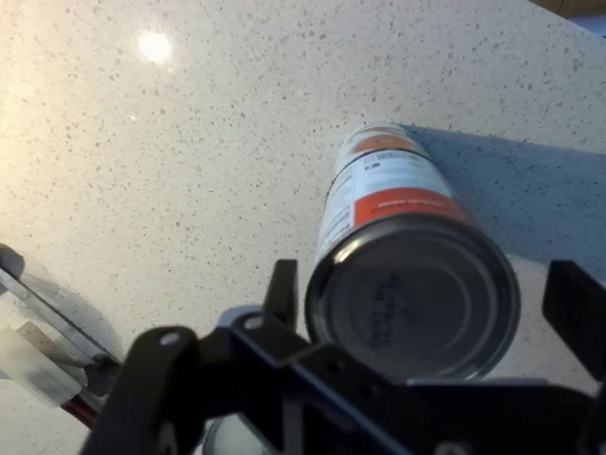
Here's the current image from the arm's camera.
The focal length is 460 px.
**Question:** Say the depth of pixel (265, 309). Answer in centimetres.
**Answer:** ~12.5 centimetres

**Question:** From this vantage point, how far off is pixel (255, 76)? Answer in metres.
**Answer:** ~0.348 metres

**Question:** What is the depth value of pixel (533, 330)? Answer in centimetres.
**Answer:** ~39.6 centimetres

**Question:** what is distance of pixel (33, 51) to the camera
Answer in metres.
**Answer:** ~0.360 metres

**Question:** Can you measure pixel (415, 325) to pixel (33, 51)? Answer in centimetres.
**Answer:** ~35.4 centimetres

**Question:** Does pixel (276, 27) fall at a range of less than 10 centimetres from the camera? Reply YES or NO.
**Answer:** NO

